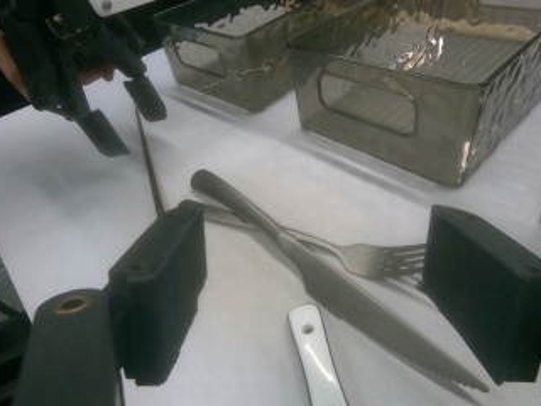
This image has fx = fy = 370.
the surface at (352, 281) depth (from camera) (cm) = 20.9
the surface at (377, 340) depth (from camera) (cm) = 18.3
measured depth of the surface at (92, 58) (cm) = 30.1
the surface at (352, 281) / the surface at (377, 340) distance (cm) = 3.7
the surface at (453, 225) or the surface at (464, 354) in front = surface at (453, 225)
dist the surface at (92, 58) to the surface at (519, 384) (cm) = 35.4
